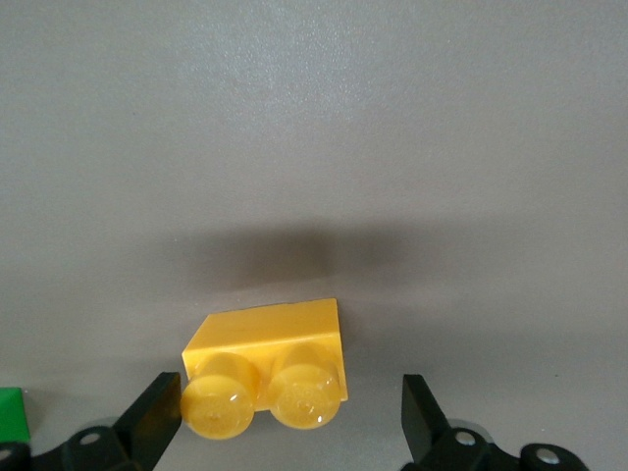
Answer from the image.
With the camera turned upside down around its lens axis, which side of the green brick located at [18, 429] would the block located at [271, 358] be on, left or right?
left
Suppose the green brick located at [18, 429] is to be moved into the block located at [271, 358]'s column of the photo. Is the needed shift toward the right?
yes
